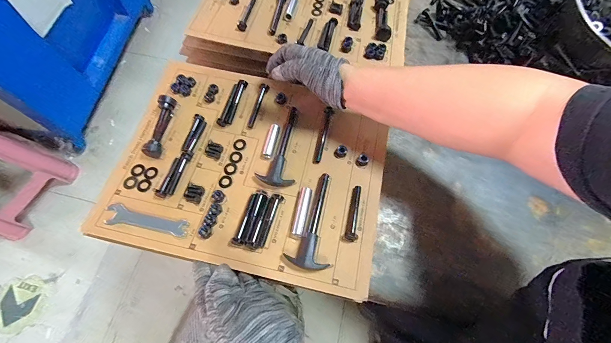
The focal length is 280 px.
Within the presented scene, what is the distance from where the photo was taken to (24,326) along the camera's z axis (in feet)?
3.293

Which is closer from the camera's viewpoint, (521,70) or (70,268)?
(521,70)

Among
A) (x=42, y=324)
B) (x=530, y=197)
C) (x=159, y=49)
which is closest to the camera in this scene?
(x=530, y=197)

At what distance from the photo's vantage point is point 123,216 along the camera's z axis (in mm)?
375

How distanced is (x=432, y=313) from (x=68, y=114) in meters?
1.497

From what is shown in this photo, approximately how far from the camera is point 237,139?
1.404ft

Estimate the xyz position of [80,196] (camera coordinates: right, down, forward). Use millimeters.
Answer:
(-1003, 113, 1243)

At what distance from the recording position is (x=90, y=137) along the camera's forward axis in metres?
1.299

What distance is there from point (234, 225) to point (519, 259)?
40.7 centimetres

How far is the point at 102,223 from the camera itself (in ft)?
1.213

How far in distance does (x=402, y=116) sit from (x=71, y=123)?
1424 mm

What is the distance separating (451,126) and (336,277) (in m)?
0.228

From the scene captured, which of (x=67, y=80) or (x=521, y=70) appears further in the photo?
(x=67, y=80)

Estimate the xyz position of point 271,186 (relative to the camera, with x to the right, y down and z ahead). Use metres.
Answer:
(-0.048, 0.022, 0.398)

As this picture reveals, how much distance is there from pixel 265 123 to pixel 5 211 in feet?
4.278

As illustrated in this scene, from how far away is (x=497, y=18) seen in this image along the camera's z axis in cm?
55.0

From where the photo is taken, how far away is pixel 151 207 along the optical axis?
0.381m

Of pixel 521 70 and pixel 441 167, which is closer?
pixel 521 70

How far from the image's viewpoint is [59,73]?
1122 millimetres

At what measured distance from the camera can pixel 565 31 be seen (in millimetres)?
520

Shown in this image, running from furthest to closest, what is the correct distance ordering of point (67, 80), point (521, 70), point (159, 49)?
point (159, 49) > point (67, 80) > point (521, 70)

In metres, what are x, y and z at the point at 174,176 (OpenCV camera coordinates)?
(-0.187, 0.007, 0.398)

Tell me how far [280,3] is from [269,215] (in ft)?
1.291
